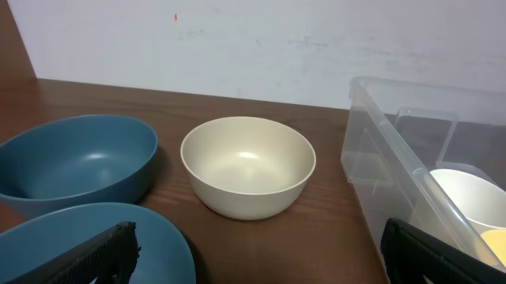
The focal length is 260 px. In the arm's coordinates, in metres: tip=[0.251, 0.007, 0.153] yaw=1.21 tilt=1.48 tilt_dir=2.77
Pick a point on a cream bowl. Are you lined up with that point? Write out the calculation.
Cream bowl: at (248, 158)
Going straight down, the gripper lands: below the picture
Error right in the picture ≈ 0.007 m
Error up in the picture ≈ 0.255 m
Picture right, in the arm's axes = (cos(yaw), sin(yaw)) = (cos(1.21), sin(1.21)) = (0.353, 0.936)
Picture up, in the arm's axes = (-sin(yaw), cos(yaw)) = (-0.936, 0.353)
Move = error right × picture right + error up × picture up = 0.007 × (0.353, 0.936) + 0.255 × (-0.936, 0.353) = (-0.236, 0.097) m
New position = tip + move = (0.251, 0.007) + (-0.236, 0.097) = (0.015, 0.104) m
Length of the move = √((-0.236)² + 0.097²) = 0.255 m
Lined up (within 0.02 m)? 0.255 ≥ 0.02, so no
